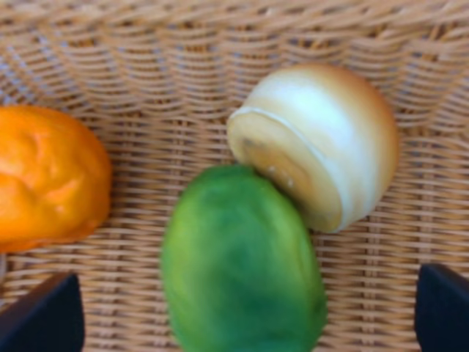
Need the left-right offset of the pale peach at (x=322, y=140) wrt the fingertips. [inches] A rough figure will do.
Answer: Laterally, the pale peach at (x=322, y=140) lies away from the gripper tips by 1 in right.
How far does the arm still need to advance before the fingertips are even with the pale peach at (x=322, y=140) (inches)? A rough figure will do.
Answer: In the gripper's forward direction, the gap from the tips to the pale peach at (x=322, y=140) measures 2 in.
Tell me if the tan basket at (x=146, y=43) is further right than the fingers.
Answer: No
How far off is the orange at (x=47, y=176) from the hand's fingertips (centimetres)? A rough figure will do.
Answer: Measured at the fingertips, my distance to the orange at (x=47, y=176) is 9 cm.
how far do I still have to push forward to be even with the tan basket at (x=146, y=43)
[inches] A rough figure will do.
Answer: Ignoring sideways offset, the tan basket at (x=146, y=43) is ahead of the fingertips along the gripper's axis by 4 in.
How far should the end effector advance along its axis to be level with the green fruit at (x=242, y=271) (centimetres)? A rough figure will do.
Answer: For the fingertips to be even with the green fruit at (x=242, y=271), the arm must advance 4 cm.
